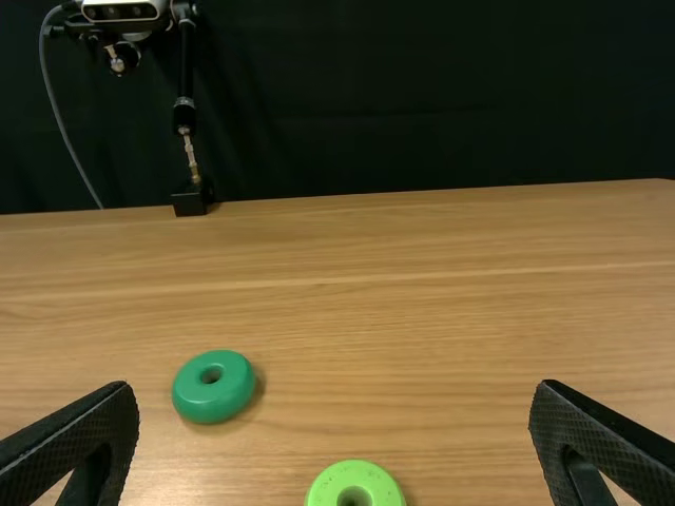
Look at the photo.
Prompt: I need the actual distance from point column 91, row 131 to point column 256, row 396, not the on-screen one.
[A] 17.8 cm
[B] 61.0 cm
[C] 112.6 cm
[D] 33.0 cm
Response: B

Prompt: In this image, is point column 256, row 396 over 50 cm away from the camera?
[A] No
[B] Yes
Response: A

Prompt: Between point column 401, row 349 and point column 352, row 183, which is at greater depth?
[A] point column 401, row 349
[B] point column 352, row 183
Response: B

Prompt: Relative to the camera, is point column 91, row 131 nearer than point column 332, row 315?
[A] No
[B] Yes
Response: A

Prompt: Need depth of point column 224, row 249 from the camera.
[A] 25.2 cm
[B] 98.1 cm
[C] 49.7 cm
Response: C

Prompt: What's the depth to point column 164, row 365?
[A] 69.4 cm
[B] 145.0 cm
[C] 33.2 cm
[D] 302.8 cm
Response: C

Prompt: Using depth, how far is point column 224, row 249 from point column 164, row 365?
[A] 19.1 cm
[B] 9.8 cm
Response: A

